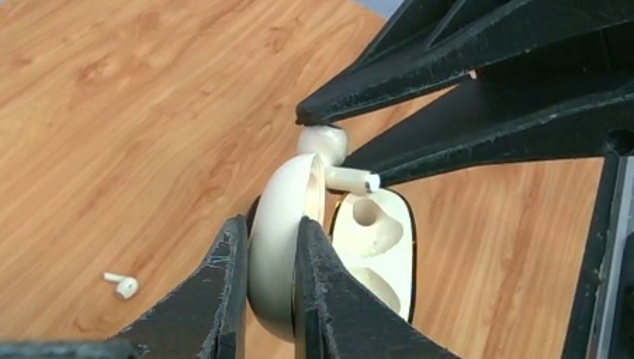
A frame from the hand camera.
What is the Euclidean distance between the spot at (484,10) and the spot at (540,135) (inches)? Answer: Straight line: 1.8 inches.
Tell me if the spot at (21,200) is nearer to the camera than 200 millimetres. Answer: no
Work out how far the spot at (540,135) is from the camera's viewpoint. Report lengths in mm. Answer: 171 millimetres or so.
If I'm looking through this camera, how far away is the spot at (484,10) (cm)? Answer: Depth: 18.9 centimetres.
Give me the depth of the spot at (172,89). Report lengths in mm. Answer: The camera is 661 millimetres from the spot at (172,89).
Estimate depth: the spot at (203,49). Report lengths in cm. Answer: The camera is 71.5 centimetres from the spot at (203,49).
